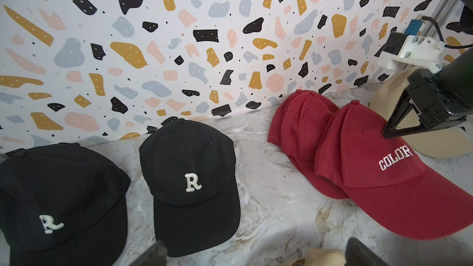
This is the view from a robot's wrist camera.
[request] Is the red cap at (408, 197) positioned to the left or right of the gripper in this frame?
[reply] right
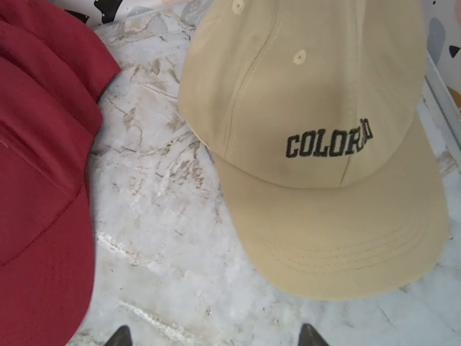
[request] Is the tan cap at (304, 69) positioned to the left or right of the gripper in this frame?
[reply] right
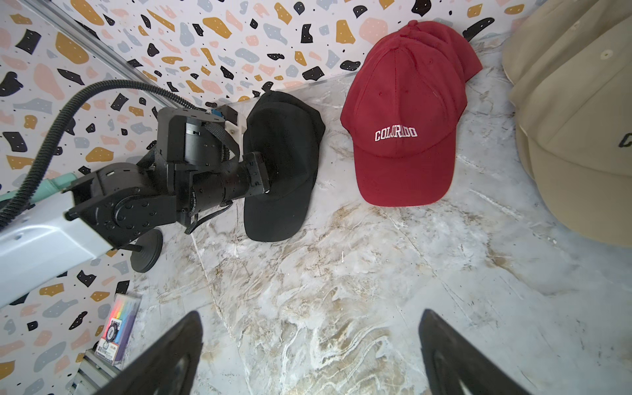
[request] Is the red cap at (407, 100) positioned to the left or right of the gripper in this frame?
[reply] right
